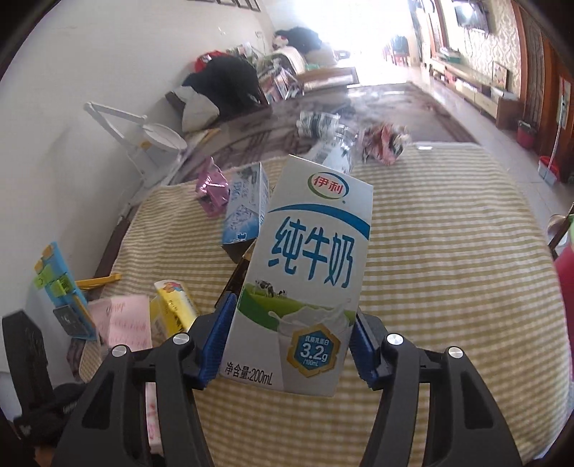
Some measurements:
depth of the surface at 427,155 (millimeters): 269
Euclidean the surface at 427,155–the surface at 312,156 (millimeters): 186
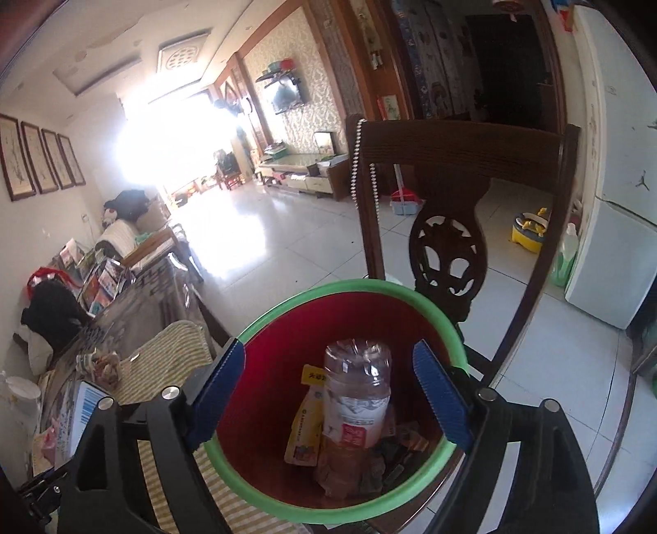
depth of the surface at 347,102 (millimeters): 1940
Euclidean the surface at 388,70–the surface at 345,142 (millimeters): 1014
